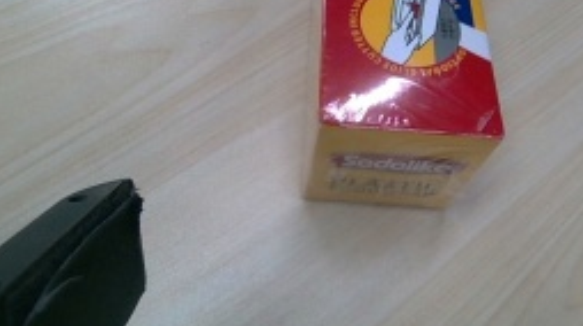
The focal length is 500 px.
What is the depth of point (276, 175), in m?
0.181
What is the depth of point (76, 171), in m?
0.173
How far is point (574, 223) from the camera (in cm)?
18.8
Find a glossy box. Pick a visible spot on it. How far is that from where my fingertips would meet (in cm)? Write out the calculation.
Where the fingertips would meet: pixel (359, 201), depth ≈ 11.4 cm
Glossy box: pixel (409, 99), depth ≈ 14.0 cm
Forward = object depth - fingertip depth = 14.0 - 11.4 = 2.6 cm
Right of the fingertips ≈ 1.6 cm
Down from the fingertips ≈ -2.7 cm
Distance = √(forward² + right² + down²) = √(2.6² + 1.6² + (-2.7)²) = 4.1 cm
